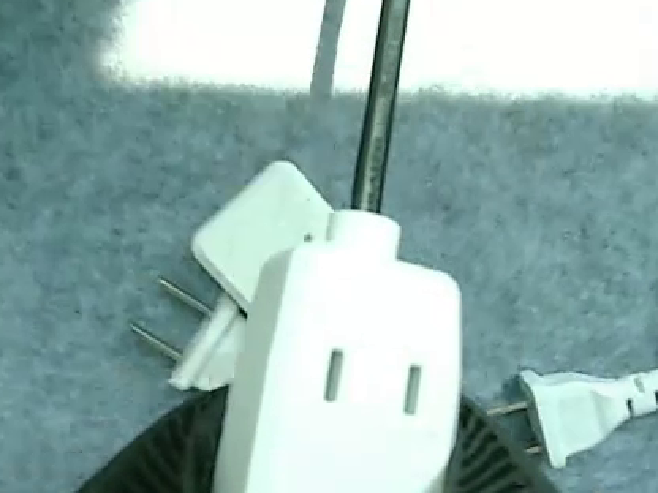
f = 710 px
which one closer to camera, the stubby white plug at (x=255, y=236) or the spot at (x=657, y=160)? the stubby white plug at (x=255, y=236)
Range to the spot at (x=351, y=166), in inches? 7.4in
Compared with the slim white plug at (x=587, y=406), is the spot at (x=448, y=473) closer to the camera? yes
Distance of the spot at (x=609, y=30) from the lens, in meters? 0.196m
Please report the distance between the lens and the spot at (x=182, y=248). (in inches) 7.1in
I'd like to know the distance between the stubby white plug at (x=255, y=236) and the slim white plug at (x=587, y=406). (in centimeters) 10.1cm
